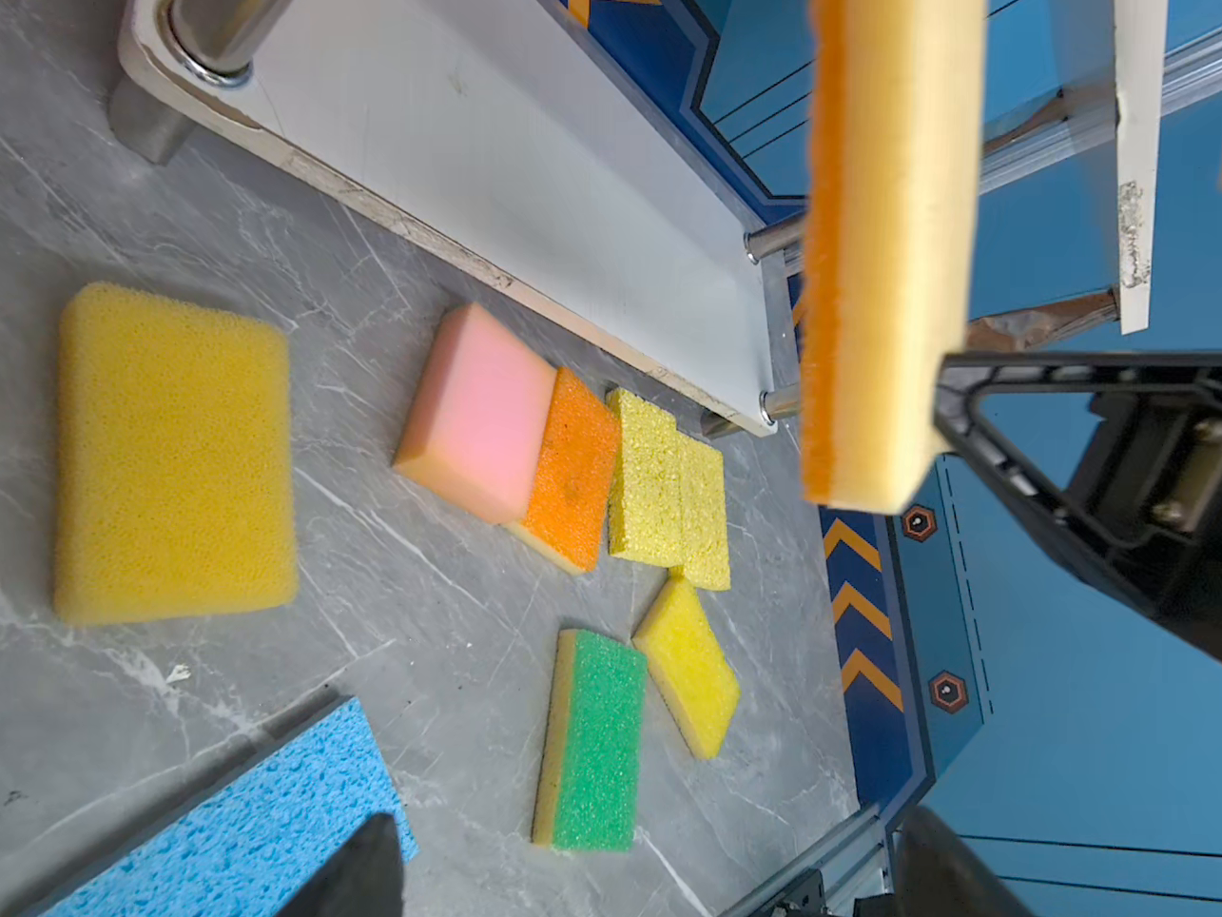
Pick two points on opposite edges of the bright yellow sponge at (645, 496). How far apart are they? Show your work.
True span ~ 12.2 cm
Endpoints: (644, 400), (647, 563)
Span in the image = sqrt((647 - 644)**2 + (563 - 400)**2) = 163 px
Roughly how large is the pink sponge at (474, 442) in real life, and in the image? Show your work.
True span ~ 10.1 cm
Endpoints: (453, 503), (512, 334)
Span in the image = sqrt((512 - 453)**2 + (503 - 334)**2) = 179 px
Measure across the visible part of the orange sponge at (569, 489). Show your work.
True span ~ 11.4 cm
Endpoints: (547, 556), (599, 400)
Span in the image = sqrt((599 - 547)**2 + (556 - 400)**2) = 164 px
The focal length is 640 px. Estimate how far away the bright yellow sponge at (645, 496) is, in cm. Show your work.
Distance from the camera = focal length * true span / span in the image = 640 * 12.2 / 163 = 47.9 cm
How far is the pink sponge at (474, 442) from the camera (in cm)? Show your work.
Distance from the camera = focal length * true span / span in the image = 640 * 10.1 / 179 = 36.1 cm
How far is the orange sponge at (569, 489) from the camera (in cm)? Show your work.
Distance from the camera = focal length * true span / span in the image = 640 * 11.4 / 164 = 44.5 cm
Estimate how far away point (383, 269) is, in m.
0.36
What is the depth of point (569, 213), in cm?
39.6
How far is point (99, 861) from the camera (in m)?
0.21
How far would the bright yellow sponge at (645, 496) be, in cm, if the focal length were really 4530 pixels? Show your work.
Distance from the camera = focal length * true span / span in the image = 4530 * 12.2 / 163 = 339.1 cm
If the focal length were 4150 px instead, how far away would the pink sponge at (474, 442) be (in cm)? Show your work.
Distance from the camera = focal length * true span / span in the image = 4150 * 10.1 / 179 = 234.2 cm
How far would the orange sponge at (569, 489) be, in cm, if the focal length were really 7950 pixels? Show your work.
Distance from the camera = focal length * true span / span in the image = 7950 * 11.4 / 164 = 552.6 cm
